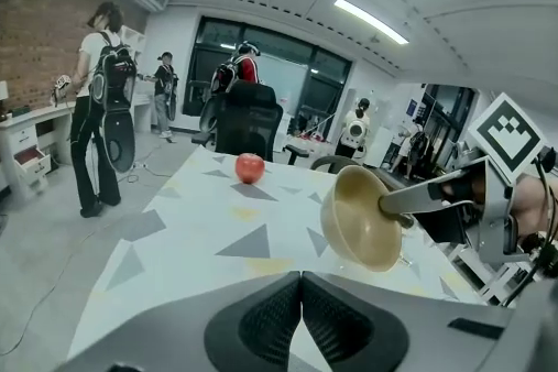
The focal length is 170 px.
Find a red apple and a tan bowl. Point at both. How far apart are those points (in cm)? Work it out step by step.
Red apple: pixel (248, 166), depth: about 40.7 cm
Tan bowl: pixel (358, 231), depth: about 19.7 cm
Difference across the image: about 23.0 cm
Depth difference = 40.7 - 19.7 = 21.0 cm
Total distance = sqrt(difference across the image^2 + depth difference^2) = sqrt(23.0^2 + 21.0^2) = 31.1 cm
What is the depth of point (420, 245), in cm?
39.1
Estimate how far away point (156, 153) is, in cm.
191.4
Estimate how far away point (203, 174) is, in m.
0.40
